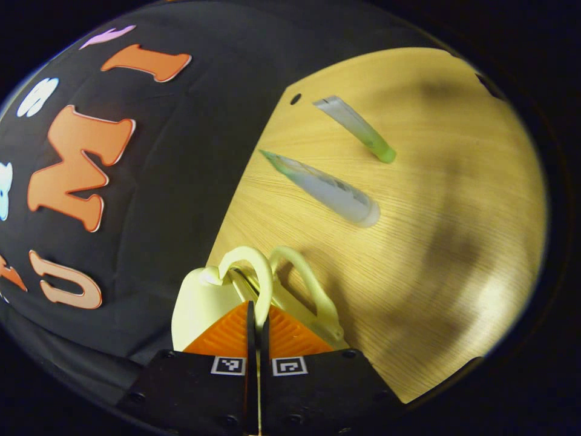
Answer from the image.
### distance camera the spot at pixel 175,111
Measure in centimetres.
46.4 centimetres

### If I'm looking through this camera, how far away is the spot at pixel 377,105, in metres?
0.266 metres

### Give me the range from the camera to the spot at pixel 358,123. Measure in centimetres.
16.8 centimetres

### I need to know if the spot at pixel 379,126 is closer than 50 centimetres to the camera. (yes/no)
yes

